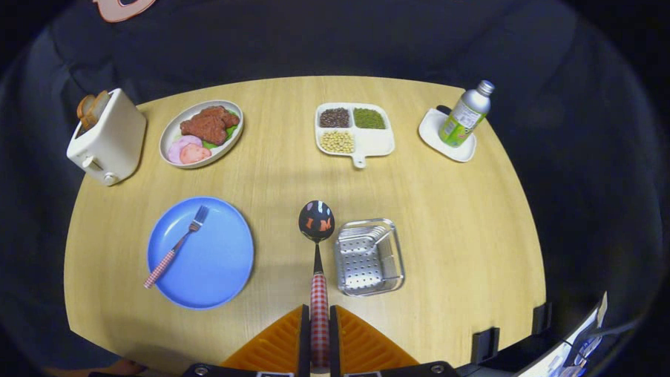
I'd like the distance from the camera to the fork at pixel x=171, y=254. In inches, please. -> 12.5 inches
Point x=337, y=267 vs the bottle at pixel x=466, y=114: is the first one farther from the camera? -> no
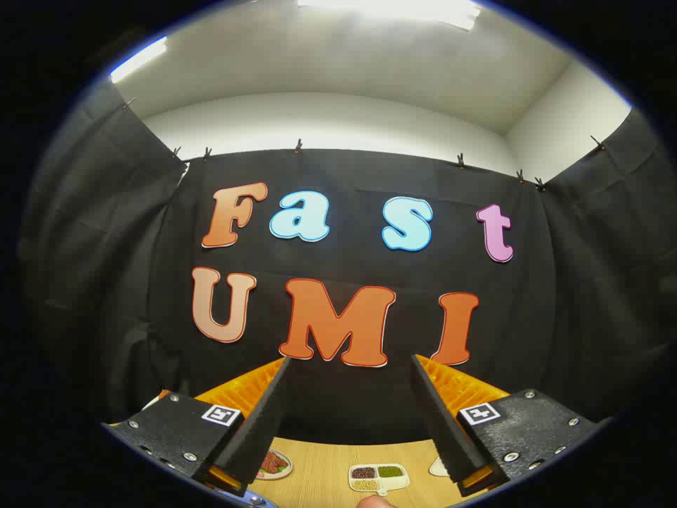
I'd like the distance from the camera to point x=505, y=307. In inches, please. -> 24.7 inches
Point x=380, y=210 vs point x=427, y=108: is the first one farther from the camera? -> no
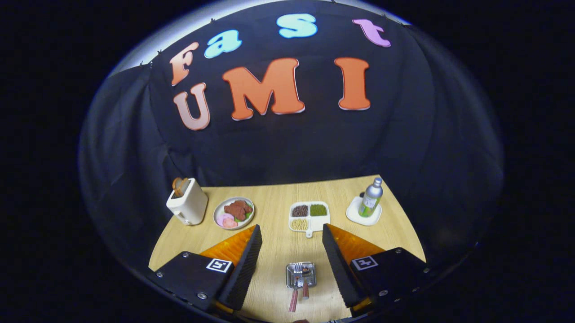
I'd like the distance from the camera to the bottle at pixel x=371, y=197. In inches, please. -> 15.8 inches
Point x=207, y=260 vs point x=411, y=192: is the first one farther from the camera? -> no
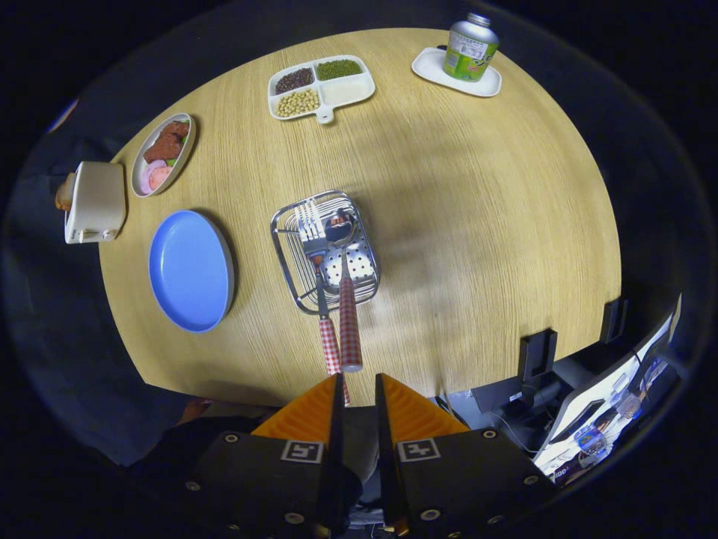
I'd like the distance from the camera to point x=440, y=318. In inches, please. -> 10.7 inches
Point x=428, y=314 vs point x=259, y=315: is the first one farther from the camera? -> no
